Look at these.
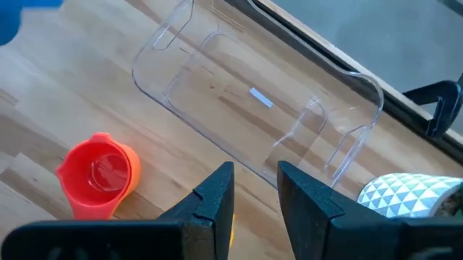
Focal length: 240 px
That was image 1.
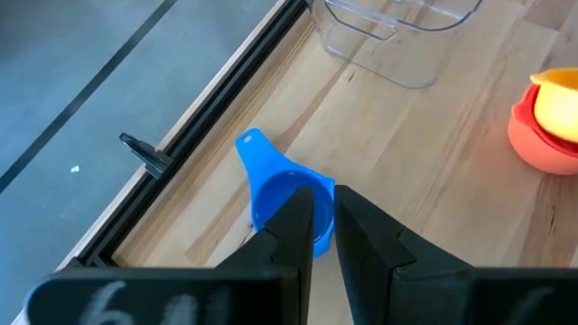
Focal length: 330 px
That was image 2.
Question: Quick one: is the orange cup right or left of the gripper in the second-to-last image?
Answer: left

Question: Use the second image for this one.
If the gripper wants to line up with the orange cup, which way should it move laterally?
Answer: right

